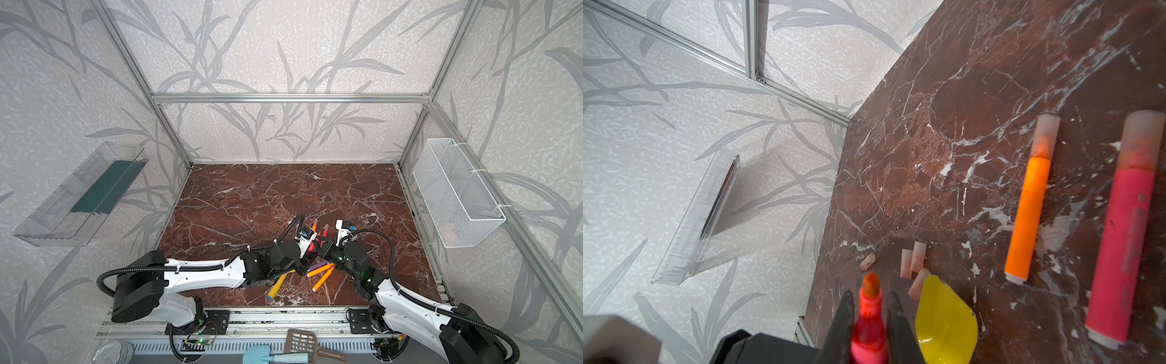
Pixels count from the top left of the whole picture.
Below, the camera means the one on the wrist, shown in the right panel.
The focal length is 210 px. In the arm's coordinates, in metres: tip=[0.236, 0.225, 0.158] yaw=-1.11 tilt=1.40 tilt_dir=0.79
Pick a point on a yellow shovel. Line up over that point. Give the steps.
Yellow shovel: pixel (946, 314)
Spot straight below the gripper: (1045, 327)
Gap right in the image ≈ -0.073 m
Gap up in the image ≈ 0.019 m
Image right, in the arm's axes = (cos(yaw), sin(yaw)) = (cos(-1.11), sin(-1.11)) = (0.445, -0.896)
Image up, in the arm's axes = (-sin(yaw), cos(yaw)) = (0.896, 0.445)
Move = gap right × image right + gap up × image up = -0.073 × (0.445, -0.896) + 0.019 × (0.896, 0.445) = (-0.015, 0.074) m
New position = tip + move = (0.236, 0.225) + (-0.015, 0.074) = (0.221, 0.299) m
Length of the move = √((-0.015)² + 0.074²) = 0.076 m
Lined up to begin with (within 0.02 m)? 0.076 ≥ 0.02, so no
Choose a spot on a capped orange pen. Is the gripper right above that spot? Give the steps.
Capped orange pen: pixel (1029, 214)
Spot straight below the gripper: (1045, 327)
Gap right in the image ≈ 0.033 m, ignoring height (the point only appears left of the landing spot because of the viewpoint)
Gap up in the image ≈ 0.067 m
Image right, in the arm's axes = (cos(yaw), sin(yaw)) = (cos(-1.11), sin(-1.11)) = (0.445, -0.896)
Image up, in the arm's axes = (-sin(yaw), cos(yaw)) = (0.896, 0.445)
Move = gap right × image right + gap up × image up = 0.033 × (0.445, -0.896) + 0.067 × (0.896, 0.445) = (0.075, 0.000) m
New position = tip + move = (0.236, 0.225) + (0.075, 0.000) = (0.311, 0.225) m
Length of the move = √(0.075² + 0.000²) = 0.075 m
Lined up (within 0.02 m)? 0.075 ≥ 0.02, so no
